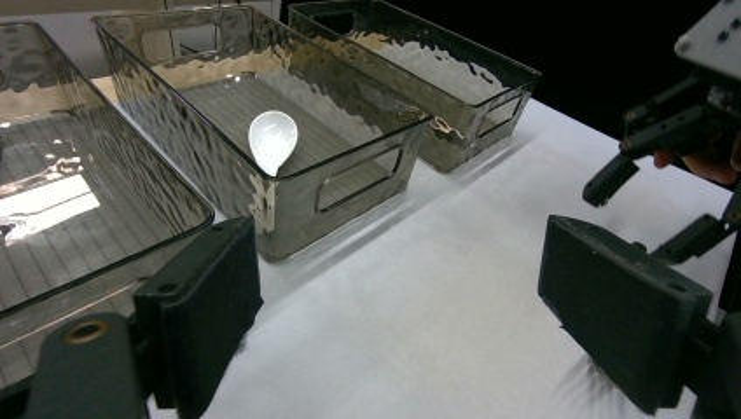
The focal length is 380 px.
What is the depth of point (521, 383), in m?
0.230
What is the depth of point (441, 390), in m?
0.218
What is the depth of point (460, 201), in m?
0.349
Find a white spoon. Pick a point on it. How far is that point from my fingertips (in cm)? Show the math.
Where the fingertips would meet: at (402, 235), depth ≈ 11.4 cm
White spoon: at (273, 130), depth ≈ 34.0 cm
Ahead = object depth - fingertip depth = 34.0 - 11.4 = 22.6 cm
Right of the fingertips ≈ -9.6 cm
Down from the fingertips ≈ -7.9 cm
Distance = sqrt(ahead^2 + right^2 + down^2) = sqrt(22.6^2 + (-9.6)^2 + (-7.9)^2) = 25.8 cm
